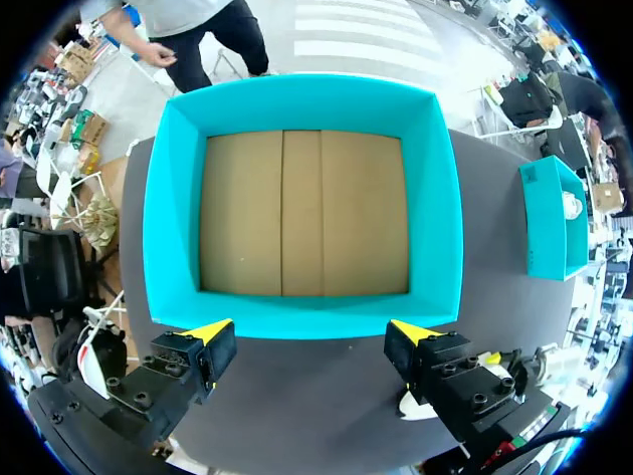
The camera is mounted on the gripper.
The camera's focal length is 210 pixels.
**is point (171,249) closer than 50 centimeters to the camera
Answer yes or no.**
Yes.

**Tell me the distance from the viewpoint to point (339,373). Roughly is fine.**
33 centimeters.

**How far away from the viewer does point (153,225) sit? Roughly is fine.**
20 centimeters.

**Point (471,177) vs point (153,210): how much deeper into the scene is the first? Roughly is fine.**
15 centimeters.

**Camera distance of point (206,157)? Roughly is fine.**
33 centimeters.

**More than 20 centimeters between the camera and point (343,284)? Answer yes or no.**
Yes.

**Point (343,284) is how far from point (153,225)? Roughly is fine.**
29 centimeters.

